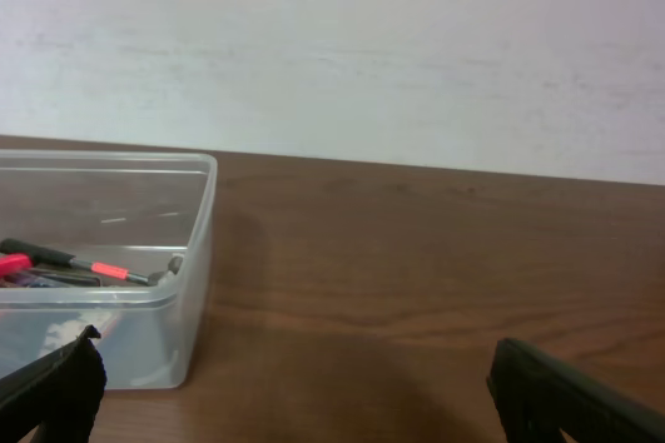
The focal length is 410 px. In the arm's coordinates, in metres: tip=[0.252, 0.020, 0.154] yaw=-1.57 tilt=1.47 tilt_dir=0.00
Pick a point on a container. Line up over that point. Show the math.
Container: pixel (114, 207)
Spot straight below the gripper: below the image
Gap right in the image ≈ -0.164 m
Gap up in the image ≈ 0.263 m
Image right, in the arm's axes = (cos(yaw), sin(yaw)) = (cos(-1.57), sin(-1.57)) = (0.001, -1.000)
Image up, in the arm's axes = (-sin(yaw), cos(yaw)) = (1.000, 0.001)
Move = gap right × image right + gap up × image up = -0.164 × (0.001, -1.000) + 0.263 × (1.000, 0.001) = (0.263, 0.164) m
Goal = tip + move = (0.252, 0.020) + (0.263, 0.164) = (0.515, 0.184) m
Distance to move = √(0.263² + 0.164²) = 0.310 m
Lined up before moving (within 0.02 m)? 0.310 ≥ 0.02, so no
